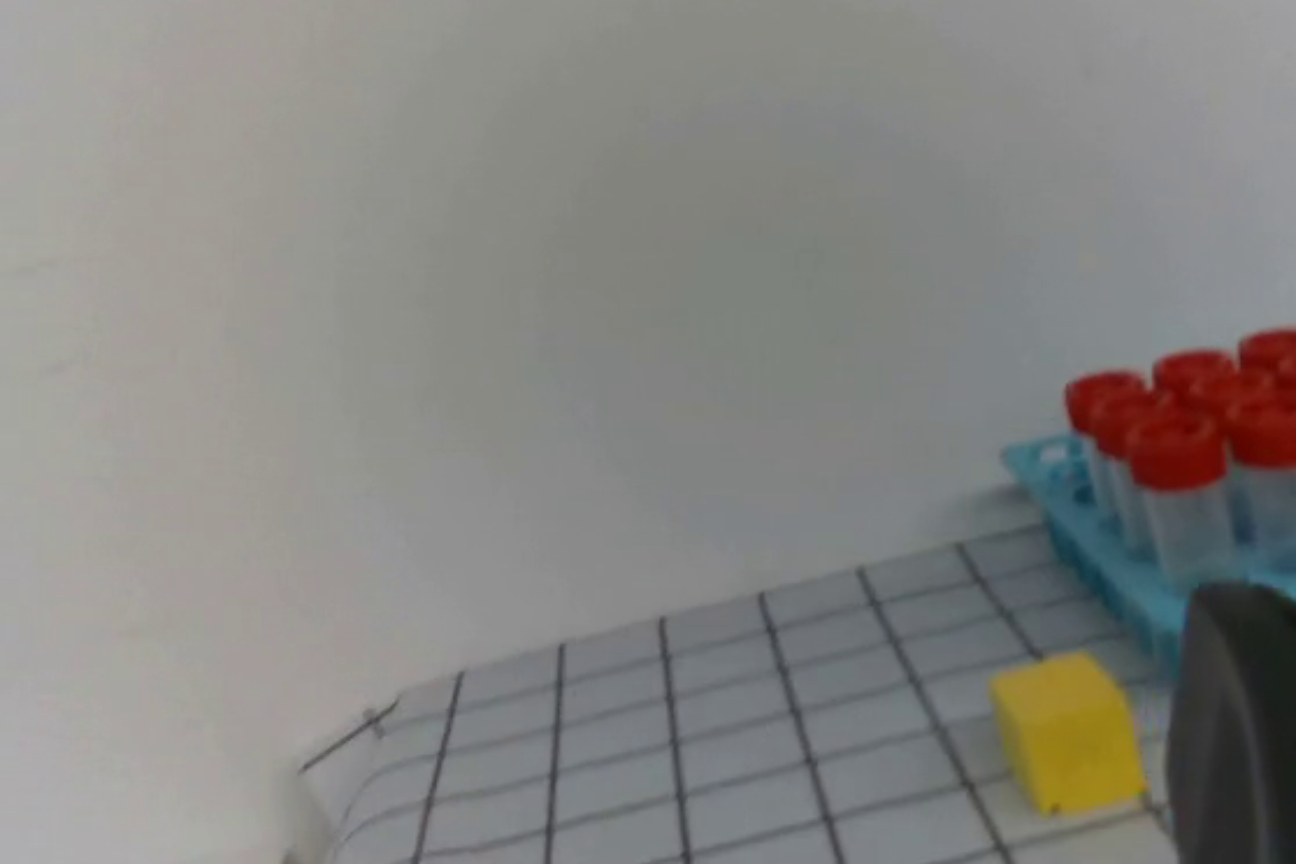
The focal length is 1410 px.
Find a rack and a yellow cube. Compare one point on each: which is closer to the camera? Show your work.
Rack: pixel (1092, 553), depth ≈ 53.8 cm
Yellow cube: pixel (1069, 735), depth ≈ 45.9 cm
Compare the depths: 45.9 < 53.8
Closer to the camera: yellow cube
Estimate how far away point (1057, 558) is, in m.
0.678
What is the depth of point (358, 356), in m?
0.671
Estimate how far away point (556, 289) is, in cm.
66.7
